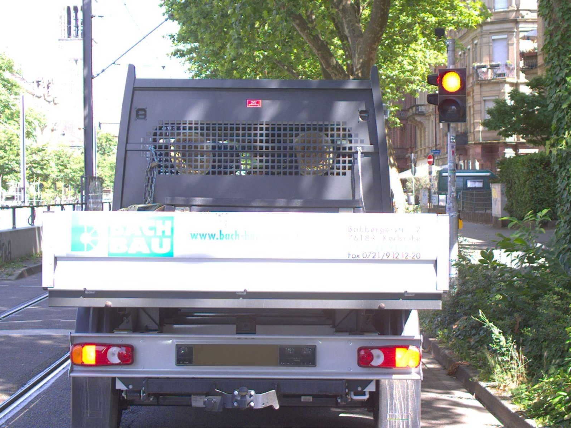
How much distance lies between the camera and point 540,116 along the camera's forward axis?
41270 millimetres

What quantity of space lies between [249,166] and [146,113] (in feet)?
2.70

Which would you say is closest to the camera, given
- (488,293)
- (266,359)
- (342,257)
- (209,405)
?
(342,257)

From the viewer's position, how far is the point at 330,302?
627cm

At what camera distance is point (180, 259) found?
6233 millimetres

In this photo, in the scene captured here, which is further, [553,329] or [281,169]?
[553,329]

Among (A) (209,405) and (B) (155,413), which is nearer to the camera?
(B) (155,413)

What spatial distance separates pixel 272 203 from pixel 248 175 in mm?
262

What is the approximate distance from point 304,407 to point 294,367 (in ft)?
2.78

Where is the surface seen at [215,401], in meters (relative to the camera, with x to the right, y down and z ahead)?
(-0.42, 1.12, 7.33)

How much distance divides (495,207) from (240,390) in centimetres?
4267

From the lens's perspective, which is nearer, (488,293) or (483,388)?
(483,388)

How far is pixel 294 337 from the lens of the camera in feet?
24.3

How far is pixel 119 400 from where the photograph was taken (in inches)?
262

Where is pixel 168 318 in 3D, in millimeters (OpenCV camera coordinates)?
(-694, 616, 7260)

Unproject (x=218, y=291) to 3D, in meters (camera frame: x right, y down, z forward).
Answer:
(-0.34, 0.39, 6.22)

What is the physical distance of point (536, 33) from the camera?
78711mm

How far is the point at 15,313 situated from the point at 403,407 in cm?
936

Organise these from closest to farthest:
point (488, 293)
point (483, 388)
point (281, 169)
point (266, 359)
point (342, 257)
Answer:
point (342, 257)
point (266, 359)
point (281, 169)
point (483, 388)
point (488, 293)

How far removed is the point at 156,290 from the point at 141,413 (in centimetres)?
165

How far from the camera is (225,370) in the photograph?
21.9 feet

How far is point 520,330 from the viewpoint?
10.2 metres

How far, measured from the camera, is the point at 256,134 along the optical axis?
9.09 meters
